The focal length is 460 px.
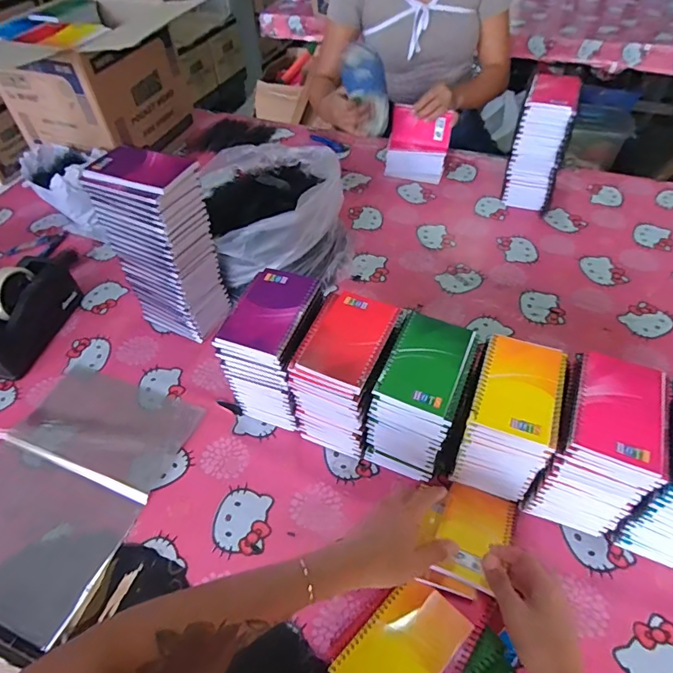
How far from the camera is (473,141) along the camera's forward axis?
1357 millimetres

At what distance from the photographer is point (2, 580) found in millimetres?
560

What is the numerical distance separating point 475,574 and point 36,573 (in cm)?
52.8

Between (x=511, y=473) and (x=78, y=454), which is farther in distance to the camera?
(x=78, y=454)

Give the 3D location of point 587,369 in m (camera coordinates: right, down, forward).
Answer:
(0.282, 0.037, 0.516)

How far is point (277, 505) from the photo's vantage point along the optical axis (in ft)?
1.99

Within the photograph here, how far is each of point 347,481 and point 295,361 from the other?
20.4 centimetres

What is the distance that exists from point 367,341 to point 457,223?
0.56m

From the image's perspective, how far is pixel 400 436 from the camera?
568 mm

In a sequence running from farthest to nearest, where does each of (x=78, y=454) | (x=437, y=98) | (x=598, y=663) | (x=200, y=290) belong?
(x=437, y=98) → (x=200, y=290) → (x=78, y=454) → (x=598, y=663)

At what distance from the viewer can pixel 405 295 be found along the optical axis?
0.85 m

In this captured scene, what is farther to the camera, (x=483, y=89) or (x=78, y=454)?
(x=483, y=89)

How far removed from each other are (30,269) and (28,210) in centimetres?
37.7

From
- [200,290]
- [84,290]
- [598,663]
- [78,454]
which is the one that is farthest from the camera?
[84,290]

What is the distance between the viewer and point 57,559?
1.889 feet

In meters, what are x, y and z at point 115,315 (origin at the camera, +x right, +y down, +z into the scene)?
(-0.409, -0.040, 0.846)

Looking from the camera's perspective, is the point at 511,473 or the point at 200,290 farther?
the point at 200,290

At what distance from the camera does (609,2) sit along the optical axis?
2.17 meters

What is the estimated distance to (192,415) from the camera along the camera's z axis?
69.7 cm

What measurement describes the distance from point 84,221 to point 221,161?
35.3 cm

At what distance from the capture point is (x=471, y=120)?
1341 mm

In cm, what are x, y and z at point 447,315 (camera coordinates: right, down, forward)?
(19.9, -3.8, 82.3)

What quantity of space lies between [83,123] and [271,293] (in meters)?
0.80
